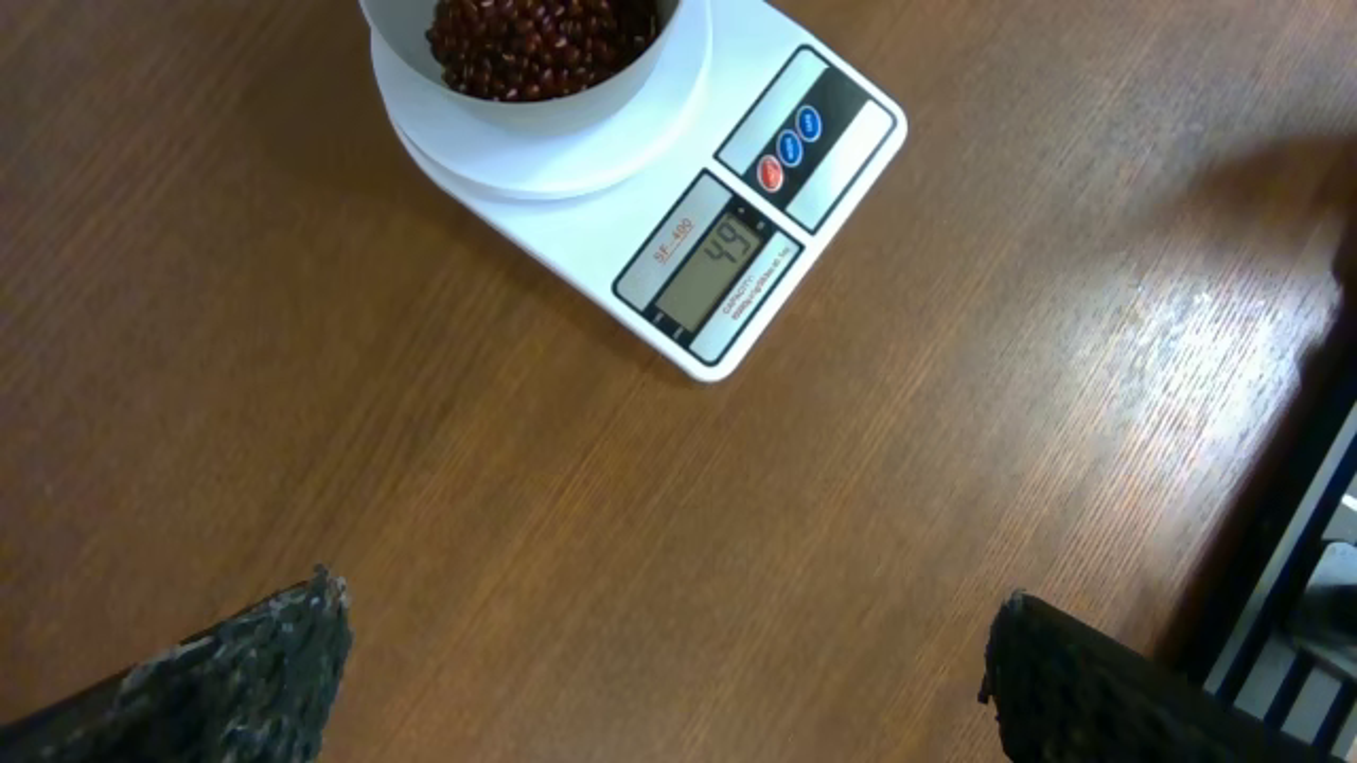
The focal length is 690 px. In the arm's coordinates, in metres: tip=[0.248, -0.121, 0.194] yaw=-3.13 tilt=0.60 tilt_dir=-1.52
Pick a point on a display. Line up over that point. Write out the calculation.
Display: pixel (717, 249)
Where the gripper would land: (689, 529)
Gap right in the image ≈ 0.011 m
Gap up in the image ≈ 0.119 m
Image right, in the arm's axes = (cos(yaw), sin(yaw)) = (cos(-3.13), sin(-3.13)) = (-1.000, -0.012)
Image up, in the arm's axes = (-sin(yaw), cos(yaw)) = (0.012, -1.000)
Move = gap right × image right + gap up × image up = 0.011 × (-1.000, -0.012) + 0.119 × (0.012, -1.000) = (-0.010, -0.119) m
New position = tip + move = (0.248, -0.121) + (-0.010, -0.119) = (0.238, -0.240) m
Distance to move = √((-0.010)² + (-0.119)²) = 0.119 m
Lined up to begin with (within 0.02 m)? 0.119 ≥ 0.02, so no
